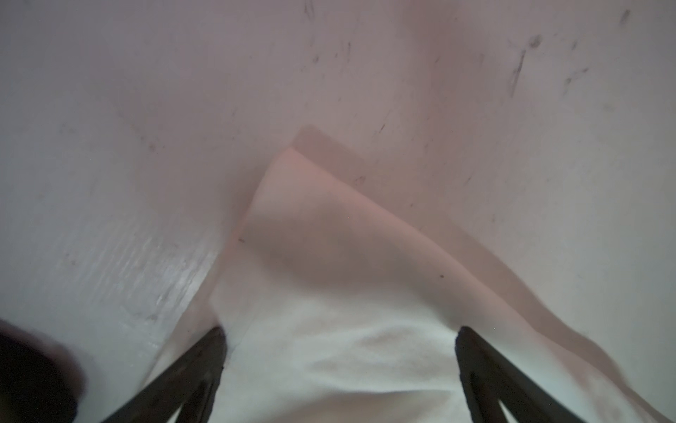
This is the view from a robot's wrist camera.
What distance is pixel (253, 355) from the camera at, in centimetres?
~10.2 cm
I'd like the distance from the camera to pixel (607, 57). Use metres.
~0.102 m
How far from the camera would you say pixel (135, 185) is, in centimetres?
~8.5 cm
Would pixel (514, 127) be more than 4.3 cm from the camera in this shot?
yep
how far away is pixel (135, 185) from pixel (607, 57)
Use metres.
~0.197 m
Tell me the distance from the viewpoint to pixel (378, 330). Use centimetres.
~10.7 cm
